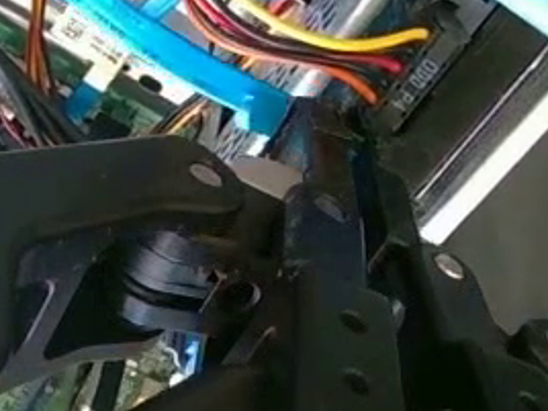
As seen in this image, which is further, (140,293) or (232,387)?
(140,293)

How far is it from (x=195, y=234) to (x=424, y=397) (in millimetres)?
37

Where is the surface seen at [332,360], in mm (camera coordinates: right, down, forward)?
(6, 16, 83)

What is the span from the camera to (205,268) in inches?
4.34

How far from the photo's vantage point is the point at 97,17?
0.516 feet

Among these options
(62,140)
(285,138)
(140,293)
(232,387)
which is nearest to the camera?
(232,387)

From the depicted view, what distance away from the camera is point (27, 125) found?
249 mm

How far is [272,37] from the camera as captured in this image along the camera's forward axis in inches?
5.91

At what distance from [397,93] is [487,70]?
1.7cm

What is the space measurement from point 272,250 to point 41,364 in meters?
0.036

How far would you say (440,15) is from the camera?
149 millimetres

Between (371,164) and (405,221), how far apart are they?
1.6 centimetres

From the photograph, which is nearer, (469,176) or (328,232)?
(328,232)

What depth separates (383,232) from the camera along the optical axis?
130mm

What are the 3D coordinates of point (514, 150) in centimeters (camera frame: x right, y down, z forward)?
(4.7, -1.1, 15.9)

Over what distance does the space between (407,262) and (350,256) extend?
0.047 ft

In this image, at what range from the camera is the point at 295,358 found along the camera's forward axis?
0.267ft

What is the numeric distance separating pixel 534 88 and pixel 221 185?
0.072m

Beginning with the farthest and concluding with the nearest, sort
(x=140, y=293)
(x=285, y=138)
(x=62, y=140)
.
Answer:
(x=62, y=140)
(x=285, y=138)
(x=140, y=293)

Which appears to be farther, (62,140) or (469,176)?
(62,140)

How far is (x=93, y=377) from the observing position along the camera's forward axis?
0.316 meters

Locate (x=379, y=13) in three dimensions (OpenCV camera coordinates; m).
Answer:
(0.020, -0.036, 0.154)

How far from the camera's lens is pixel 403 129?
0.161 meters
